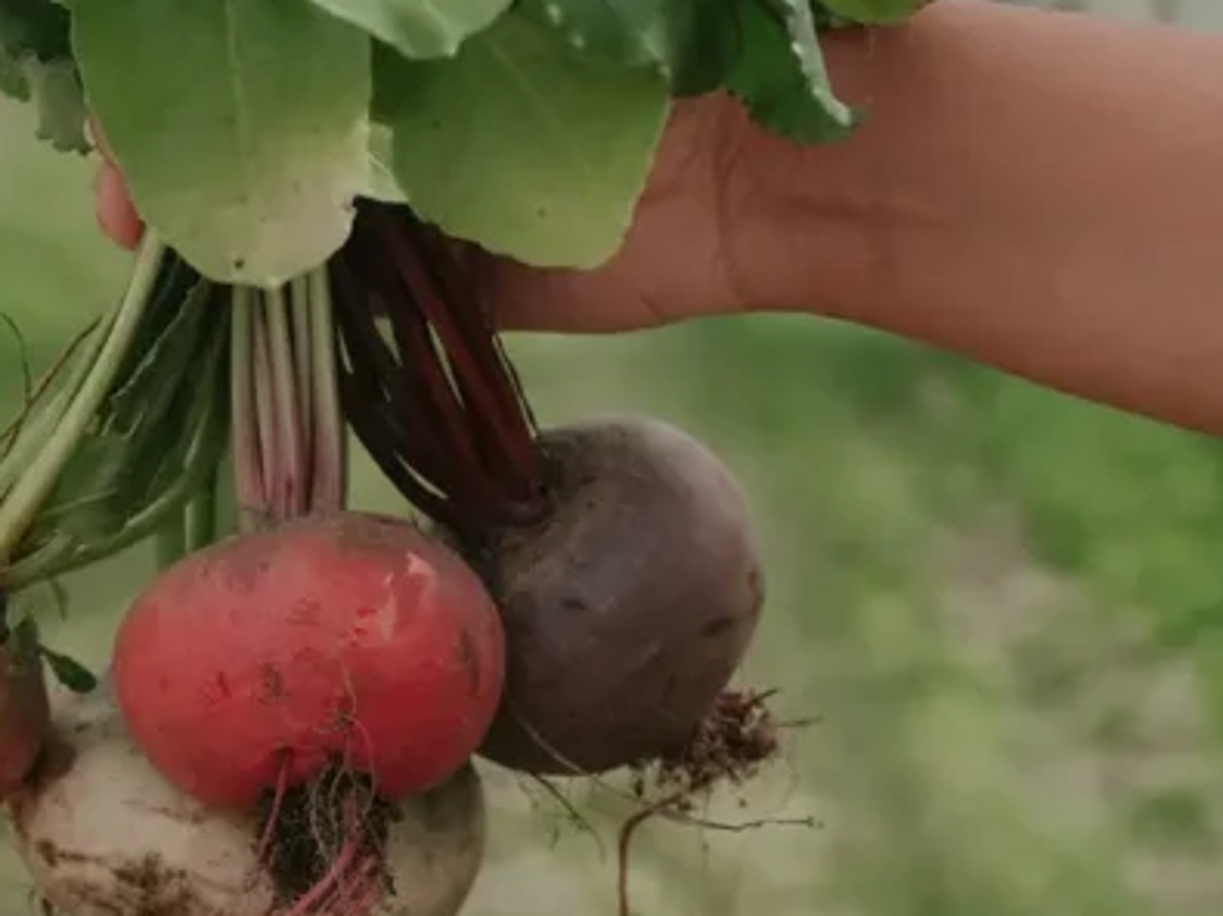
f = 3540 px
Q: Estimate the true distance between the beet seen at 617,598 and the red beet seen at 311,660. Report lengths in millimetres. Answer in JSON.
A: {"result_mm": 73}
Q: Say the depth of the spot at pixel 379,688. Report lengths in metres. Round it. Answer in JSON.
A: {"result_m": 0.65}
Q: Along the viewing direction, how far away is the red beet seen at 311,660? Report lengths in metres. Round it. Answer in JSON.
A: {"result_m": 0.65}
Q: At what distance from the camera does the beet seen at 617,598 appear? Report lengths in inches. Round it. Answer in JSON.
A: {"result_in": 27}
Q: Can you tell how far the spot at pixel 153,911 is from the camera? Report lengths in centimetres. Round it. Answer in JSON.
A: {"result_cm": 70}
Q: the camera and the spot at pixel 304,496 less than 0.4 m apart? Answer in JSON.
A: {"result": false}
